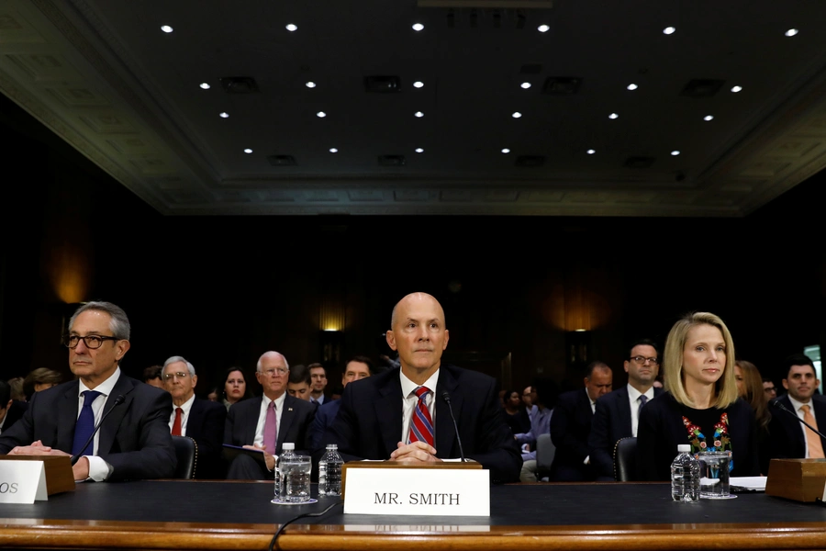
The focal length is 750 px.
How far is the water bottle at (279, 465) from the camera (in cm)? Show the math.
Endpoints: (293, 442), (274, 498)
True span ≈ 15.5 cm
Span in pixels = √((293 - 274)² + (498 - 442)²) = 59 px
Depth = focal length × true span / span in pixels = 750 × 15.5 / 59 = 197.0 cm
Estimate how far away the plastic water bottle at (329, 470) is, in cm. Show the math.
Endpoints: (331, 443), (330, 496)
True span ≈ 15.2 cm
Span in pixels = √((331 - 330)² + (496 - 443)²) = 53 px
Depth = focal length × true span / span in pixels = 750 × 15.2 / 53 = 215.1 cm
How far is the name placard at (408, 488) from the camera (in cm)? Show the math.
Endpoints: (343, 491), (489, 492)
True span ≈ 32.6 cm
Span in pixels = √((489 - 343)² + (492 - 491)²) = 146 px
Depth = focal length × true span / span in pixels = 750 × 32.6 / 146 = 167.5 cm
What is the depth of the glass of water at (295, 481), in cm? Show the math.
Endpoints: (295, 454), (294, 502)
True span ≈ 12.5 cm
Span in pixels = √((295 - 294)² + (502 - 454)²) = 48 px
Depth = focal length × true span / span in pixels = 750 × 12.5 / 48 = 195.3 cm
